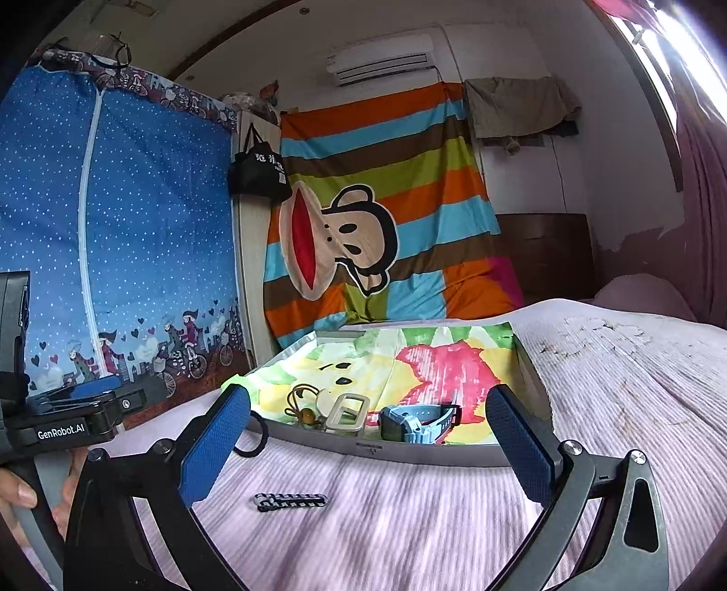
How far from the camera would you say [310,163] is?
163.3 cm

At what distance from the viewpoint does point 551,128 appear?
1280mm

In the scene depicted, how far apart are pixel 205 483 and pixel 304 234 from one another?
4.968 feet

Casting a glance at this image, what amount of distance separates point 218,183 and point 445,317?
120.2cm

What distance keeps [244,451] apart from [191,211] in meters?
1.024

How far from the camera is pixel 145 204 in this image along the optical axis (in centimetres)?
72.5

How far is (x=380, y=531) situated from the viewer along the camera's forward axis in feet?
0.468

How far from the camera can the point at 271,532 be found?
0.142 meters

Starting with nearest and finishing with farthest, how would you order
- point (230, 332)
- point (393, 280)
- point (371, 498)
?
point (371, 498)
point (230, 332)
point (393, 280)

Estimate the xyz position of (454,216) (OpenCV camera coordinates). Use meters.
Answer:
(0.491, -0.433, 1.430)

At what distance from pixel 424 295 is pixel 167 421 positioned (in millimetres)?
1171

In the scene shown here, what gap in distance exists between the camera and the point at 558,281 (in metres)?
1.364

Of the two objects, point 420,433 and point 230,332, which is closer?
point 420,433

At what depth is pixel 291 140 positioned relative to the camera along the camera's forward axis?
1618mm

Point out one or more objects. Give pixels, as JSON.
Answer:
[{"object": "small black-and-silver chain bracelet", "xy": [293, 500]}, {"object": "blue watch", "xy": [420, 423]}]

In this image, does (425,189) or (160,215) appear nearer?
(160,215)

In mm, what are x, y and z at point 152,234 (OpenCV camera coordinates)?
(-743, -223, 764)

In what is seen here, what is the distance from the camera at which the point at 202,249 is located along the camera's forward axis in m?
1.005
